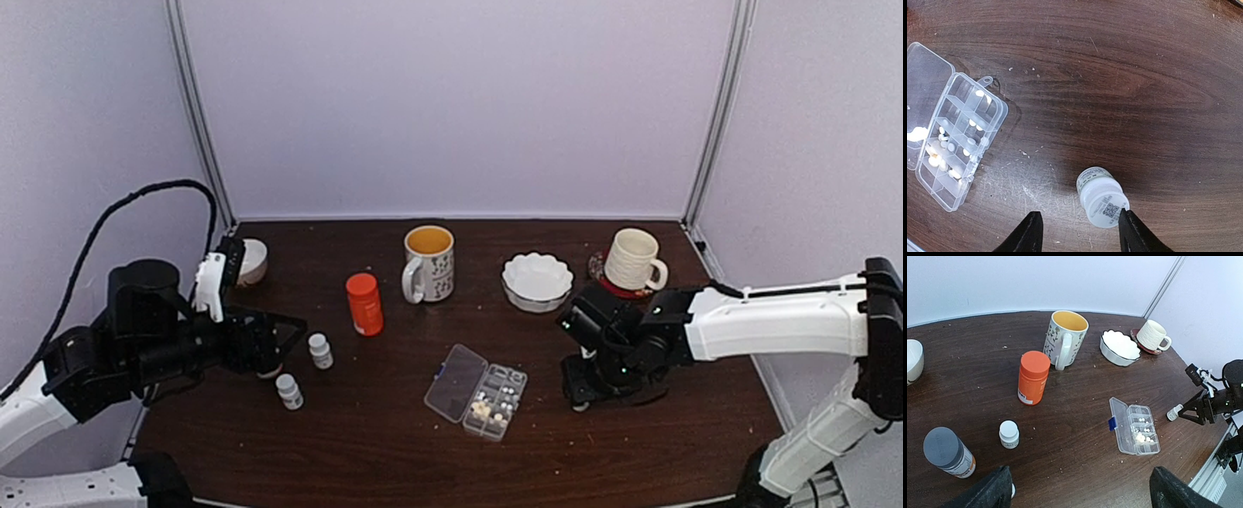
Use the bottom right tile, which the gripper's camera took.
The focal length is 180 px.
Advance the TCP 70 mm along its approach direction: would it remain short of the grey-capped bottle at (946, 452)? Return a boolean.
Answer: False
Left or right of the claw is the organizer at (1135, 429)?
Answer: right
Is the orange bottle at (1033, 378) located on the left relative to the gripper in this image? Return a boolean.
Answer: True
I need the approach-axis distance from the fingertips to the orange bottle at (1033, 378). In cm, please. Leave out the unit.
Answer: 20.8
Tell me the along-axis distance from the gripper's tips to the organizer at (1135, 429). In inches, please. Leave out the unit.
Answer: 10.1
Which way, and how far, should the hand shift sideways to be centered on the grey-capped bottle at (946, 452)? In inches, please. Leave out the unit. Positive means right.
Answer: -6.3
